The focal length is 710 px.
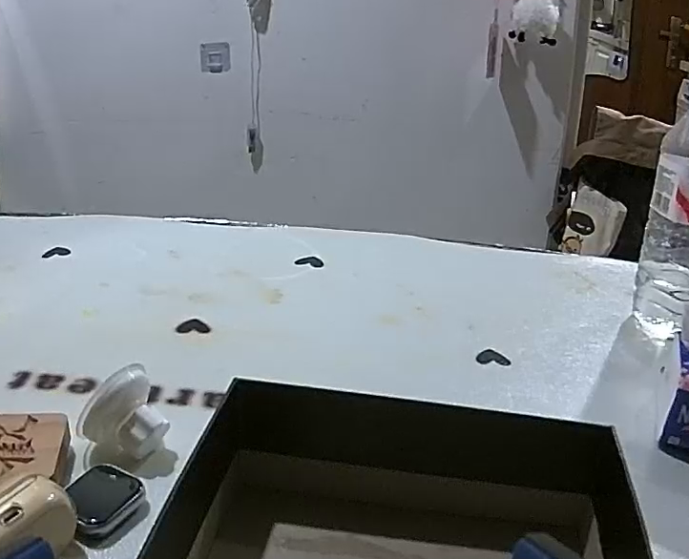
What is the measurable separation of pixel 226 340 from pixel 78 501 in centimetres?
21.3

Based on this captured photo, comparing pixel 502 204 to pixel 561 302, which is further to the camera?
pixel 502 204

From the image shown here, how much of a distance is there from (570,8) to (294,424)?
1095mm

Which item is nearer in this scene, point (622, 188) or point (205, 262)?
point (205, 262)

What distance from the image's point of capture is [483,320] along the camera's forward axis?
0.59 m

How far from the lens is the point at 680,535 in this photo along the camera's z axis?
35.3 centimetres

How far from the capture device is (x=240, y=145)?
52.25 inches

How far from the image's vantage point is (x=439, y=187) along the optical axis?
52.62 inches

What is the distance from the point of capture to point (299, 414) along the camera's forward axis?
34.9 cm

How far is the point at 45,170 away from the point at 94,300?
90.5cm

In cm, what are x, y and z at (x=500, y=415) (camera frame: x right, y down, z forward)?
(7.6, 6.4, 33.2)

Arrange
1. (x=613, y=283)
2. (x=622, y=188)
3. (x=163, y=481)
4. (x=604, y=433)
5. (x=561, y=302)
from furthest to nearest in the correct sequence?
(x=622, y=188) > (x=613, y=283) > (x=561, y=302) > (x=163, y=481) > (x=604, y=433)

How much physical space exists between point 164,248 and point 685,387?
49.9 centimetres

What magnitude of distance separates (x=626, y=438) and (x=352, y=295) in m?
0.27

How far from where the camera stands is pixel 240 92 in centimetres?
129.1

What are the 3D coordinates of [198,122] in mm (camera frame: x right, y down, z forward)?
(-274, -304, 1318)

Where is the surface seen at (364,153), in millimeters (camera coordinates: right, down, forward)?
(38, -237, 1321)

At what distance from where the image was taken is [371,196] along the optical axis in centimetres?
135.1

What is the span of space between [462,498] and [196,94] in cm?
110.7

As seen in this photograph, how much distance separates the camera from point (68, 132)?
52.43 inches

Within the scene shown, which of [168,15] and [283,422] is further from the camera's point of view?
[168,15]

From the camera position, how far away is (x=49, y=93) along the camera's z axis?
51.26 inches

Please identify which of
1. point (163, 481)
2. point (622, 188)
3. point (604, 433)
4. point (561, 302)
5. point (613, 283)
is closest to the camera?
point (604, 433)
